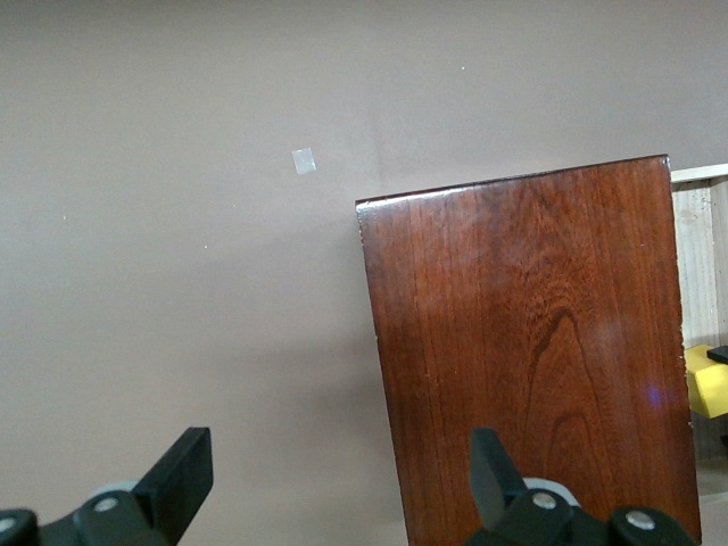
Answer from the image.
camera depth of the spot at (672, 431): 374mm
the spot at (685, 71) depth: 546mm
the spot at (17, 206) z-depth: 555mm
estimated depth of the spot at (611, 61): 544mm
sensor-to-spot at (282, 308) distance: 570mm
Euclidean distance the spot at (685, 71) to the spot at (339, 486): 694mm
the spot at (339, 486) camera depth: 593mm
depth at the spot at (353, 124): 548mm
